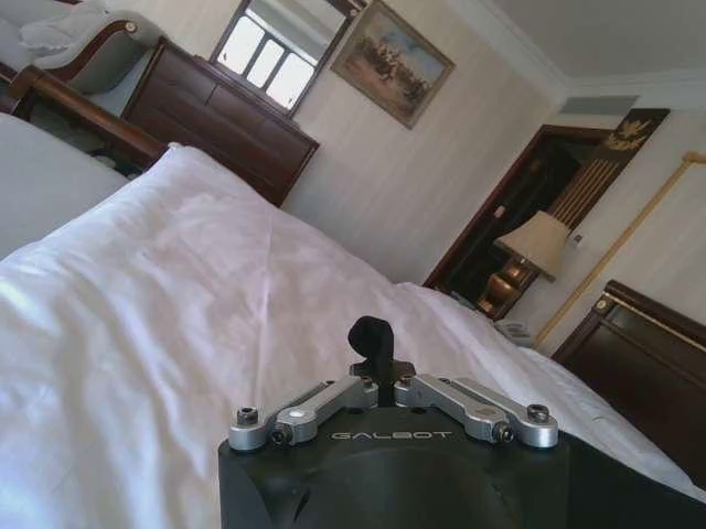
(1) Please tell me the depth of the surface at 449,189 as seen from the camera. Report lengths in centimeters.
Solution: 380.4 cm
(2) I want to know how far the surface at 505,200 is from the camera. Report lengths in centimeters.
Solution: 378.1 cm
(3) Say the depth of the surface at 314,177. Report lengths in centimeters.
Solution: 355.2 cm
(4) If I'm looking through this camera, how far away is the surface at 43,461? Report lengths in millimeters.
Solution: 300 mm
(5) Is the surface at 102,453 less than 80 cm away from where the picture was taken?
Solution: Yes
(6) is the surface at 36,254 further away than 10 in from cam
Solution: Yes
